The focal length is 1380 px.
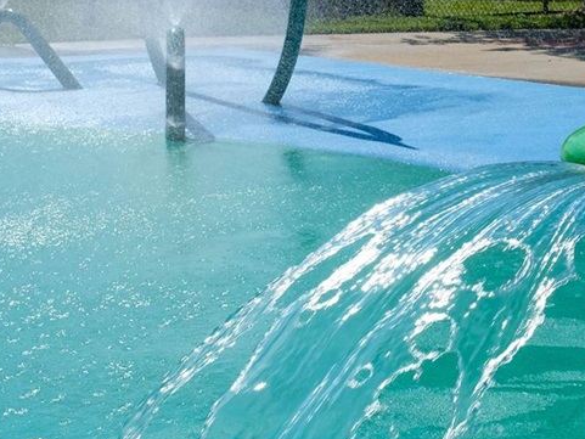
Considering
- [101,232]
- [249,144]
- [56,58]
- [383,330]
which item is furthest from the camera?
[56,58]

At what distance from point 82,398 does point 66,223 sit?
2.62 meters

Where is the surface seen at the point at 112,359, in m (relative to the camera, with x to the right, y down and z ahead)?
(-0.60, 0.47, 4.69)

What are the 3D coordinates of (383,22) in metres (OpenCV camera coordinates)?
(1.24, -2.68, 18.57)

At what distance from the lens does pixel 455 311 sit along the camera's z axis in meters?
4.93

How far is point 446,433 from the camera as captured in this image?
3.81 meters

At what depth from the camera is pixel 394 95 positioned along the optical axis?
11089mm

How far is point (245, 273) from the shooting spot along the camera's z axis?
226 inches

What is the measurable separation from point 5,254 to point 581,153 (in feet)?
11.2

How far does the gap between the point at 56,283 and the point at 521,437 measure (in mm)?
2523

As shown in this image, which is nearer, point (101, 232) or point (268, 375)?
point (268, 375)

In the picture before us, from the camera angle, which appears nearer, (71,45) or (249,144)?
(249,144)

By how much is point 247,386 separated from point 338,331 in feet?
1.50

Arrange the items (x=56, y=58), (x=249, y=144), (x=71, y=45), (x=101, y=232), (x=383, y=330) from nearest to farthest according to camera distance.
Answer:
(x=383, y=330), (x=101, y=232), (x=249, y=144), (x=56, y=58), (x=71, y=45)

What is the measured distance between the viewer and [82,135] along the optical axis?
9.42 meters

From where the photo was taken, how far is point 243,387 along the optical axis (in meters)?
4.22

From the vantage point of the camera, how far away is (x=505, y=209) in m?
3.77

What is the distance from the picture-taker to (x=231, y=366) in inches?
178

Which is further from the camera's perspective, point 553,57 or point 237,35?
point 237,35

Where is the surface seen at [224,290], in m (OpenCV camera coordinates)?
(-0.27, 0.28, 5.49)

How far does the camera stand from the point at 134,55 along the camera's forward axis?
1472cm

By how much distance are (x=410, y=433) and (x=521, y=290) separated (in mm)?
1585

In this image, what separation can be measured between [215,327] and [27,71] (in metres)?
8.82
